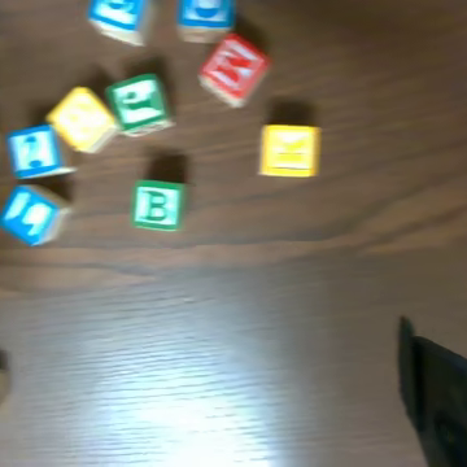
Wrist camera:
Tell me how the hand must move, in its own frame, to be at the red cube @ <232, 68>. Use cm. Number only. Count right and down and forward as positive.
(3.1, -5.6, 20.2)
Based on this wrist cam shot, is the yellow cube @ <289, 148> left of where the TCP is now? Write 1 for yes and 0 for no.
0
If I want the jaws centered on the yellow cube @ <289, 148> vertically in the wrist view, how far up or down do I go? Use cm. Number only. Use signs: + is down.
-1.0
